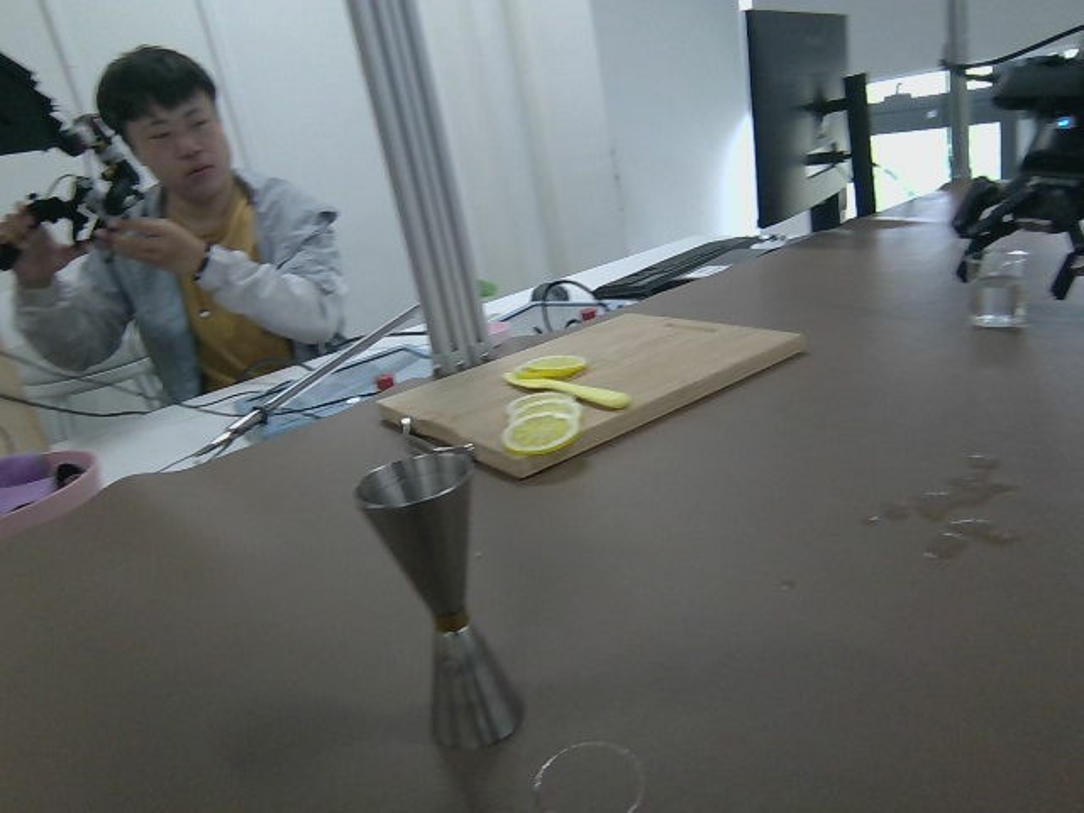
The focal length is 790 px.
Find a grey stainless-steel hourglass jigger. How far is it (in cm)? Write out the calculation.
Position in the image: (390, 492)
Endpoints: (409, 459), (468, 747)
Apparent size = sqrt((468 - 409)**2 + (747 - 459)**2) = 294 px
Physical size ~ 12.2 cm
Depth = focal length * physical size / apparent size = 790 * 12.2 / 294 = 32.8 cm
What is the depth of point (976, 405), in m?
0.555
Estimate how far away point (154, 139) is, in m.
1.320
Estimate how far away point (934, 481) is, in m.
0.466
